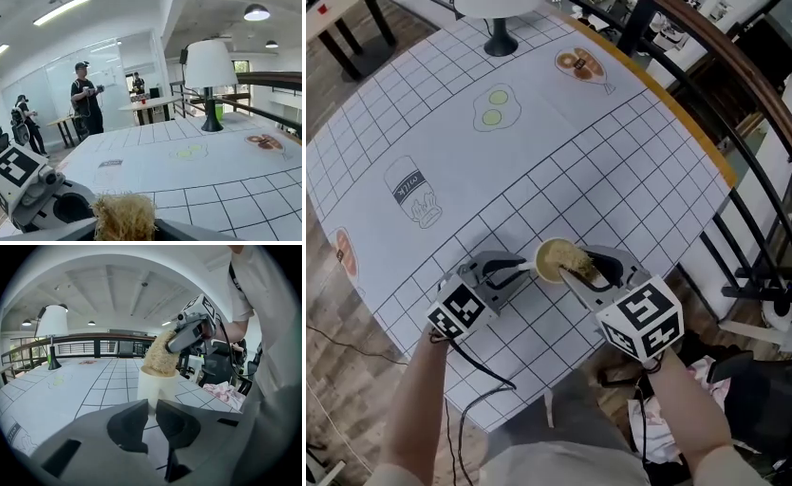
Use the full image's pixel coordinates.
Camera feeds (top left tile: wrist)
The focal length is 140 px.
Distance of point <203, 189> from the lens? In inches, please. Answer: 11.2
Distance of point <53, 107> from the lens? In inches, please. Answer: 147.1
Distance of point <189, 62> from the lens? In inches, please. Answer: 22.3
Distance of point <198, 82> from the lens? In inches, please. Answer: 20.9
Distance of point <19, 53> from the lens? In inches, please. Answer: 126.7
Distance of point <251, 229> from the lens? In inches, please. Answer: 6.6
